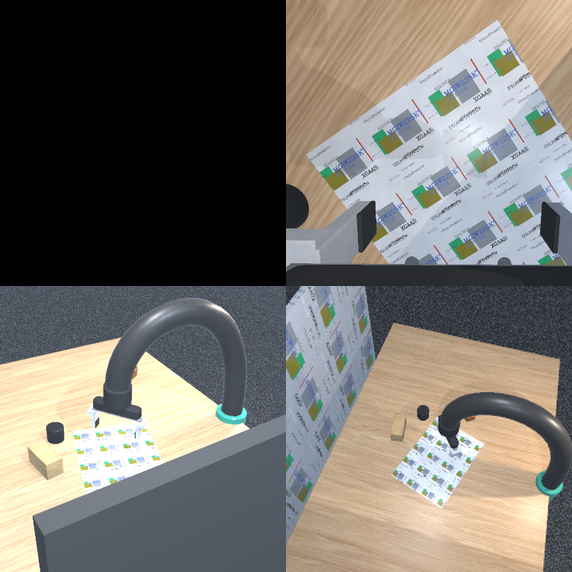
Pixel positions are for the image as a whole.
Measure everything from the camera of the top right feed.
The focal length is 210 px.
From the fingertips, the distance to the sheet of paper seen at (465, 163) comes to 66 millimetres.
